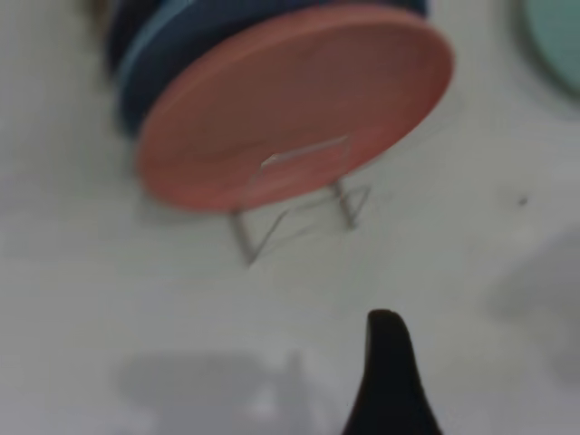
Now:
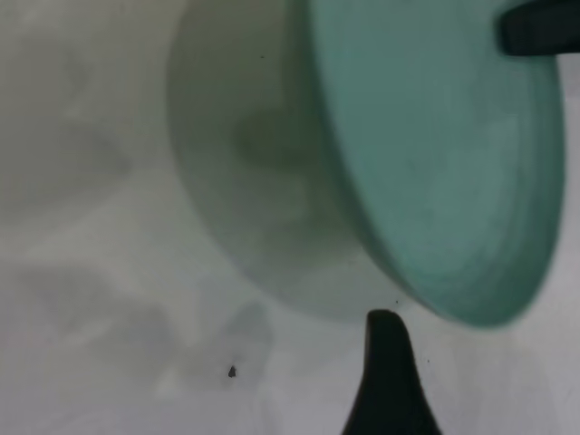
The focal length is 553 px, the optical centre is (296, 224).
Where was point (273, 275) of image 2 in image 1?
[542, 158]
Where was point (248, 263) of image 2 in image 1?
[528, 151]
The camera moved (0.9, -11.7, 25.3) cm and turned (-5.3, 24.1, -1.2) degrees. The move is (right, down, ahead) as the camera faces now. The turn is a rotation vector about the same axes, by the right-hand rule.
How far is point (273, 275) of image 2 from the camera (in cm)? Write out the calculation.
In image 1: (542, 158)
Lens distortion: small
Corrected for the turn = (542, 158) rotated by (5.3, -24.1, 1.2) degrees = (298, 115)
Parallax in y = 115 - 275 = -160 px
Pixels from centre = 115 - 224 = -109 px
Depth = (focal length * move down - pixels from centre * move ahead) / parallax = (553 * (-11.7) - (-109) * 25.3) / (-160) = (-6470.1 - (-2757.7)) / (-160) = -3712.4 / (-160) = 23.2 cm
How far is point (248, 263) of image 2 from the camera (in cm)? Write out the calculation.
In image 1: (528, 151)
Lens distortion: small
Corrected for the turn = (528, 151) rotated by (5.3, -24.1, 1.2) degrees = (286, 108)
Parallax in y = 108 - 263 = -155 px
Pixels from centre = 108 - 224 = -116 px
Depth = (focal length * move down - pixels from centre * move ahead) / parallax = (553 * (-11.7) - (-116) * 25.3) / (-155) = (-6470.1 - (-2934.8)) / (-155) = -3535.3 / (-155) = 22.8 cm
